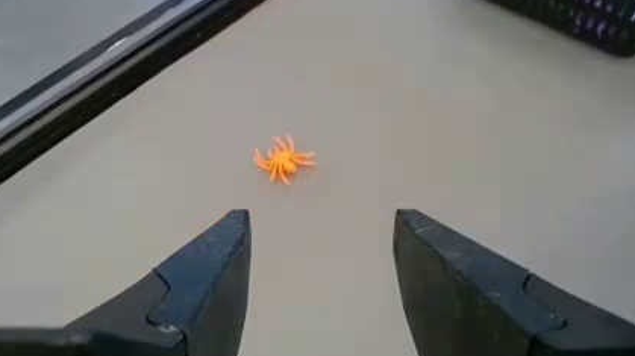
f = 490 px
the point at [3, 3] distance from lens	1.93 m
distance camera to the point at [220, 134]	0.29 m
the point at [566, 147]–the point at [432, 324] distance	0.24 m
